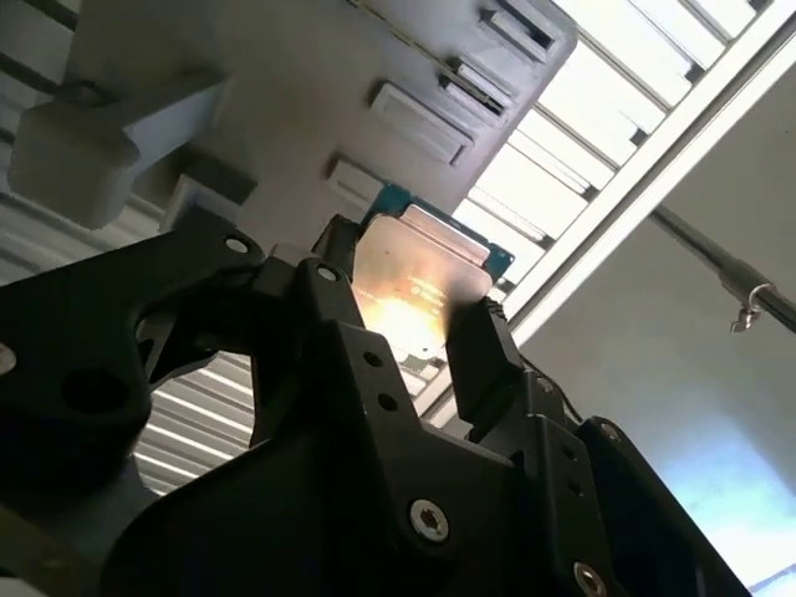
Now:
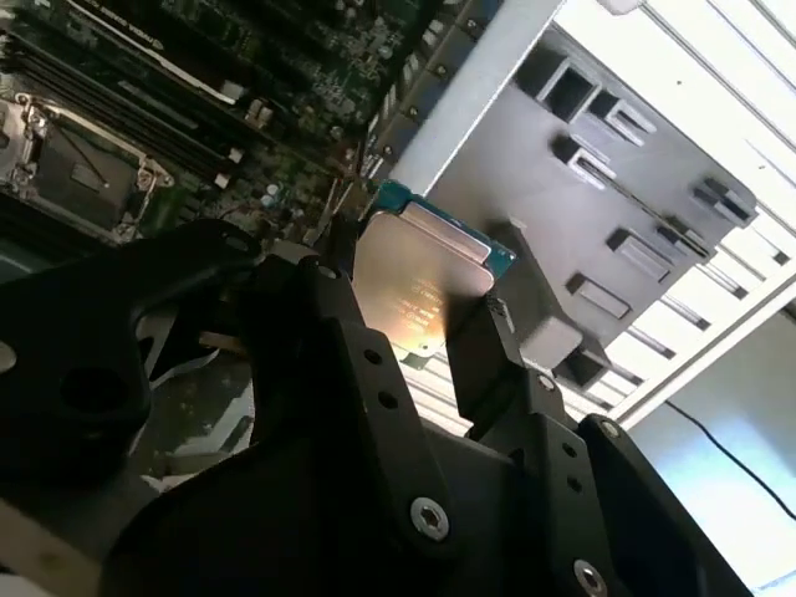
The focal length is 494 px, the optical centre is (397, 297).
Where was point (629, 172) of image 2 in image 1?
out of view
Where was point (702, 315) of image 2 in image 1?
[539, 225]
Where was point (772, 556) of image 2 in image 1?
hidden
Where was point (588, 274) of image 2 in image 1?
[352, 154]
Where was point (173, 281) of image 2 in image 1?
on the gripper
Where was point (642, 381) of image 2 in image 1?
hidden
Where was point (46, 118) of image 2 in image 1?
out of view
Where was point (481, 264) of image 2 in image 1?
moved
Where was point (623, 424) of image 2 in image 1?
hidden
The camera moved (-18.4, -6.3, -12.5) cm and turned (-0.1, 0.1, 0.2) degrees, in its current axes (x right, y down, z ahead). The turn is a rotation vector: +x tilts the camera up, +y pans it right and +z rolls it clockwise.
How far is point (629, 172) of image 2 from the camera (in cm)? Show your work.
Match in image 1: out of view, so can't triangulate
Depth by eye ≈ 36.0 cm
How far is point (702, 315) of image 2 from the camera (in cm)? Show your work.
Match in image 1: (539, 225)
Lens distortion: small
Corrected for the turn = (539, 225) rotated by (0.1, -0.1, -0.2) degrees = (538, 224)
Shift in x = 538 - 702 = -164 px
Pixels from centre = 538 - 397 = 141 px
Depth = (focal length × move right - pixels from centre × move ahead) / shift = (494 × (-18.4) - 141 × (-12.5)) / (-164) = (-9089.6 - (-1762.5)) / (-164) = -7327.1 / (-164) = 44.7 cm
